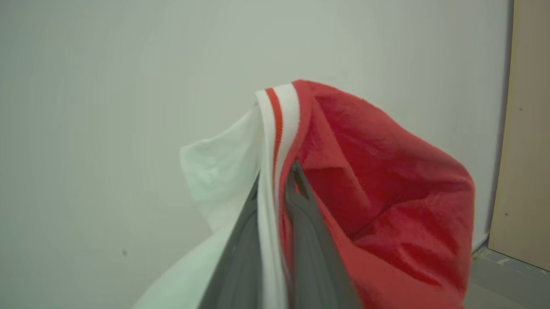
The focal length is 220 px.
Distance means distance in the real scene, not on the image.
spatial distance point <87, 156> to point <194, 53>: 21 centimeters
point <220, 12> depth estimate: 35 centimeters
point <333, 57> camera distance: 45 centimeters
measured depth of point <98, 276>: 30 centimeters
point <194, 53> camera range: 34 centimeters
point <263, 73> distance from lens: 39 centimeters
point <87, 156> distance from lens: 29 centimeters
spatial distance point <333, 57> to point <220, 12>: 23 centimeters
